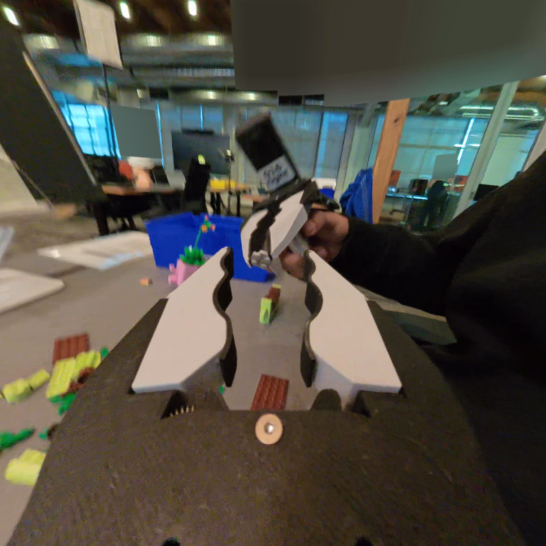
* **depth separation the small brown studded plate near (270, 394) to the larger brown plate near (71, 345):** 37 millimetres.
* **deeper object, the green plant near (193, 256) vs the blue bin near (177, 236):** The blue bin.
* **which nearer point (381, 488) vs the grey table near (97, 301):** Point (381, 488).
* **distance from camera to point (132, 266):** 541 millimetres.
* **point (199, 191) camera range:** 2372 millimetres.
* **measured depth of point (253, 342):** 324 millimetres.
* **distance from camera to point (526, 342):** 185 millimetres.
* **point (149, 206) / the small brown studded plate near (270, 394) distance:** 2882 millimetres.
